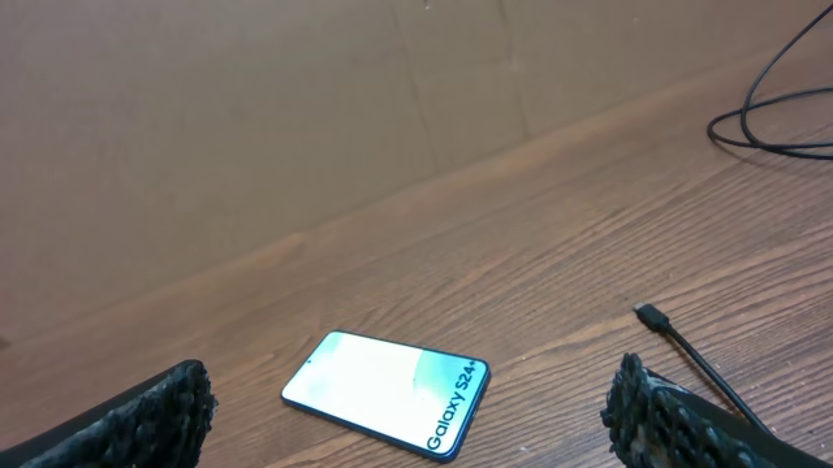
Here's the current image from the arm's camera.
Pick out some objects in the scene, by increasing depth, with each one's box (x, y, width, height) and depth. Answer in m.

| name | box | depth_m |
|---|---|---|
| smartphone | [281, 330, 210, 133] | 0.287 |
| black cable | [634, 303, 138, 133] | 0.291 |
| black cable | [707, 4, 126, 156] | 0.415 |

